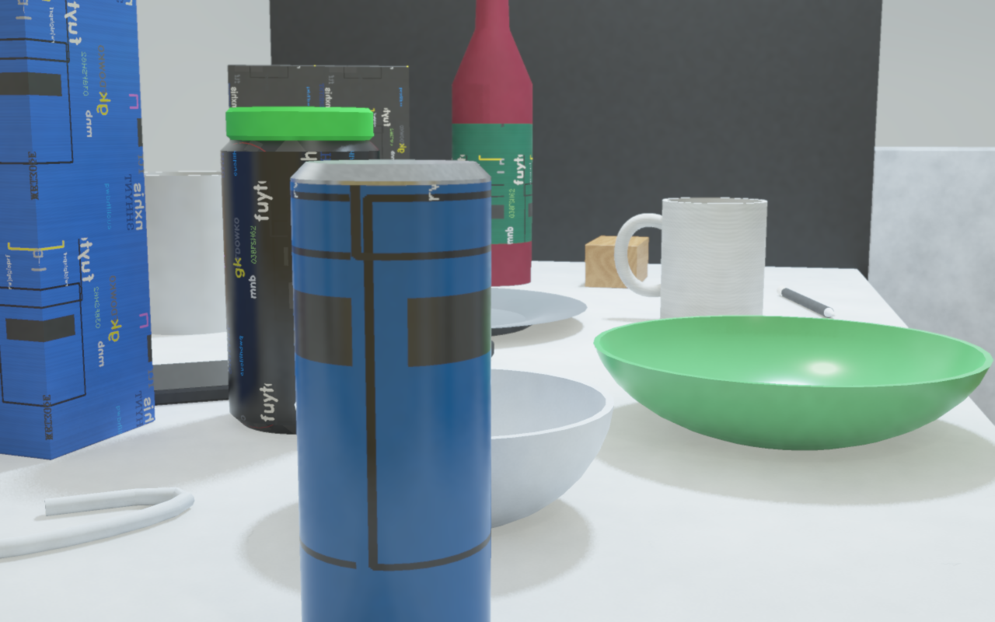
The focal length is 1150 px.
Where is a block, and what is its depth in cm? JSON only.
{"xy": [605, 265], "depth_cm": 105.6}
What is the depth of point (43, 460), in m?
0.500
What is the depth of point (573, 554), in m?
0.390
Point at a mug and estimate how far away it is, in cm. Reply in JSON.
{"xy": [703, 256], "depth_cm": 82.8}
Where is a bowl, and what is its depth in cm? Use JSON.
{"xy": [794, 364], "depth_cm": 62.3}
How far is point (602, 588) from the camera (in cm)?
36.0
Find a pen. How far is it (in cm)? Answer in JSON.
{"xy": [806, 302], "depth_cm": 93.1}
